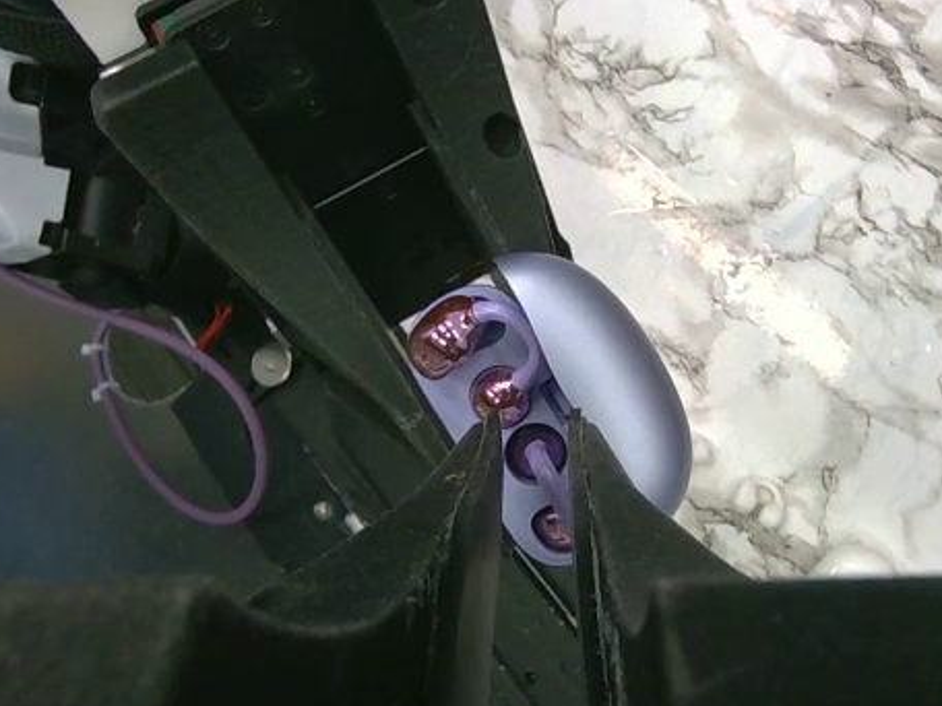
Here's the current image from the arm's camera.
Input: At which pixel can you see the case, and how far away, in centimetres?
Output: [614, 360], 15cm
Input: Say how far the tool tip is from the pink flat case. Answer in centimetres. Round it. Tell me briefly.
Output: I'd need a view that shows the pink flat case, and this one doesn't.
